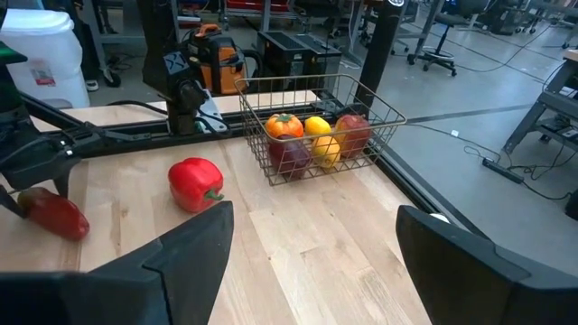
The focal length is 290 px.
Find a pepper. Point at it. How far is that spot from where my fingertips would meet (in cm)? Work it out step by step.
Where the fingertips would meet: pixel (319, 213), depth ~ 10.9 cm
Pepper: pixel (54, 215), depth ~ 39.3 cm
Ahead = object depth - fingertip depth = 39.3 - 10.9 = 28.4 cm
Right of the fingertips ~ -33.2 cm
Down from the fingertips ~ 5.2 cm
Total distance = sqrt(ahead**2 + right**2 + down**2) = sqrt(28.4**2 + (-33.2)**2 + 5.2**2) = 44.0 cm
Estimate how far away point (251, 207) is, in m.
0.49
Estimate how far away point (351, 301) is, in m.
0.39
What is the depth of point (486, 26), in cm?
521.7
